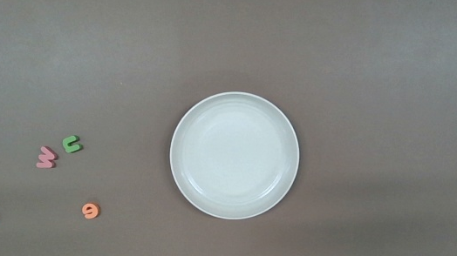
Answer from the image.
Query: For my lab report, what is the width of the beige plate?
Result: Approx. 20.0cm.
